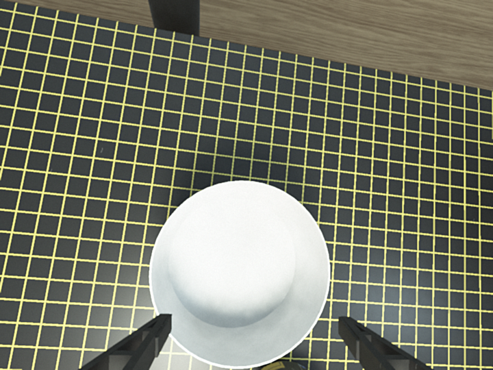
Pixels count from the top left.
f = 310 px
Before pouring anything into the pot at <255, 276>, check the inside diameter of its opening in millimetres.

145

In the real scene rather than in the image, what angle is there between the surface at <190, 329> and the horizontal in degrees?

84

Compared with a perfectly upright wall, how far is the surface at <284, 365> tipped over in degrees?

0

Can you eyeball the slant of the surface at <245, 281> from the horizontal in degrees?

0

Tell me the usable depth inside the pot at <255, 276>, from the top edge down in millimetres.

71

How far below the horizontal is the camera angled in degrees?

79

